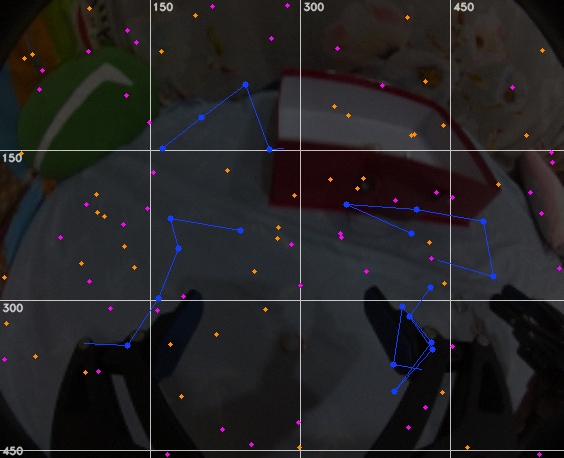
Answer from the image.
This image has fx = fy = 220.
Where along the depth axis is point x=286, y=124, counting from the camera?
about 13.5 inches
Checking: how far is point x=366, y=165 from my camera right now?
about 7.5 inches
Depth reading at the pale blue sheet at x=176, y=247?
about 7.9 inches
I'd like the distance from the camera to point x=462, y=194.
about 8.0 inches
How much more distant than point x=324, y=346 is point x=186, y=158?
about 5.6 inches
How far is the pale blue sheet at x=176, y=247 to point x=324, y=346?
about 6.5 inches
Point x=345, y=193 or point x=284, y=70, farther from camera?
point x=284, y=70
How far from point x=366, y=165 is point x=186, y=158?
about 10.0 inches
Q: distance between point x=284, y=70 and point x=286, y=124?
about 3.9 inches
